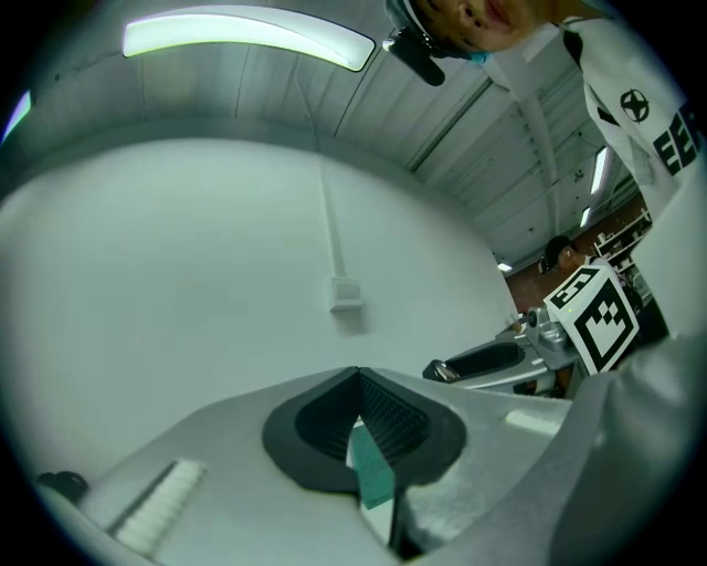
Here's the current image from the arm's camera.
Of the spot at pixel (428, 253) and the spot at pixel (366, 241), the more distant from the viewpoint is the spot at pixel (428, 253).
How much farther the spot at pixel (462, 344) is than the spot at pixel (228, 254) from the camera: 11.4 in.
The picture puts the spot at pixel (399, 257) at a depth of 27.2 in.
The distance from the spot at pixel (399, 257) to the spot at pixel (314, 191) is 17.7 in.
